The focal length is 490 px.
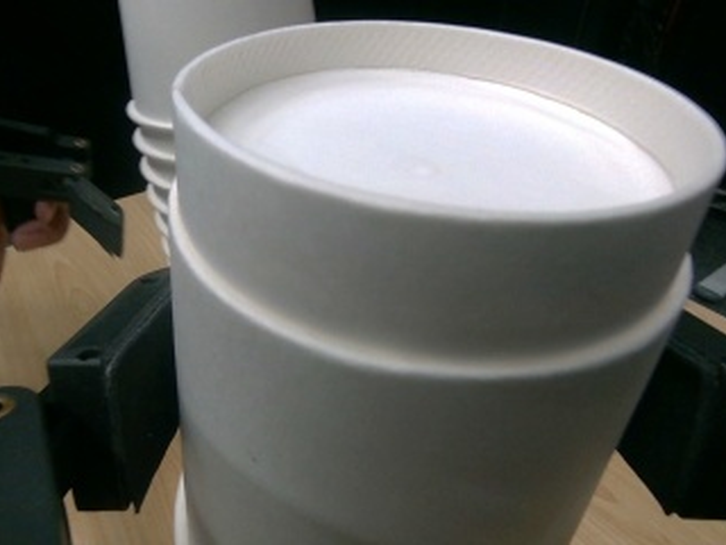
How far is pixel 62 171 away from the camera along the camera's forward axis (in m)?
0.23

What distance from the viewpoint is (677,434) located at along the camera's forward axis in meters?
0.07

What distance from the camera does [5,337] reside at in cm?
40.9

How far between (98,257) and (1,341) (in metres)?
0.13

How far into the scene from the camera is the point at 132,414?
66 mm

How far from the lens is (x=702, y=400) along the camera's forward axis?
0.224 feet

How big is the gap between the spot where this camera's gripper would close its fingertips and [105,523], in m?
0.28

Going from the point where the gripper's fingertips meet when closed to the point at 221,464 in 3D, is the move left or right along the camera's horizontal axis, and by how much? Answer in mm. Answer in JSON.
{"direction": "left", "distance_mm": 20}

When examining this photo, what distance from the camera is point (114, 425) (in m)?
0.06

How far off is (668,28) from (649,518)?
188.8 centimetres

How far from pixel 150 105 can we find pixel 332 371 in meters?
0.18

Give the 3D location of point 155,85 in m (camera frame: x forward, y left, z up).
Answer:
(0.183, 0.080, 0.072)

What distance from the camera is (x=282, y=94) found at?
0.259ft

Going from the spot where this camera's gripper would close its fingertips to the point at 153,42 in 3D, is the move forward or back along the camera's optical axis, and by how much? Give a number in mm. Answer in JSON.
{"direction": "forward", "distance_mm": 61}

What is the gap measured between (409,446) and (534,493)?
0.066 feet

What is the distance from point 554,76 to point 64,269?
1.739ft

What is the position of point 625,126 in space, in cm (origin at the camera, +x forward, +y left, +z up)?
(7.5, -3.8, 2.2)

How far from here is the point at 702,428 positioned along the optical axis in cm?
6.9

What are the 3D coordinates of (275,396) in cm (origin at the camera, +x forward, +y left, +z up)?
(5.3, 1.0, -1.4)

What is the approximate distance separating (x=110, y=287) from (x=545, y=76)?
0.48m

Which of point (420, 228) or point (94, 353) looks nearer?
point (420, 228)

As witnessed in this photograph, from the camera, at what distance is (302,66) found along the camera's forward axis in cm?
8.3

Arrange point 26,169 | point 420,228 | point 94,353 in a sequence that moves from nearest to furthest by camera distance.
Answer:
point 420,228 → point 94,353 → point 26,169

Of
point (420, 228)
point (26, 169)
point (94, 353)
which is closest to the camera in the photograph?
point (420, 228)

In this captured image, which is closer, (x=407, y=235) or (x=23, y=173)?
(x=407, y=235)

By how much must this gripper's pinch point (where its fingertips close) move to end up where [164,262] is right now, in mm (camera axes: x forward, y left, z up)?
(392, 210, 17)

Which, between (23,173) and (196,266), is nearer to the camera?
(196,266)
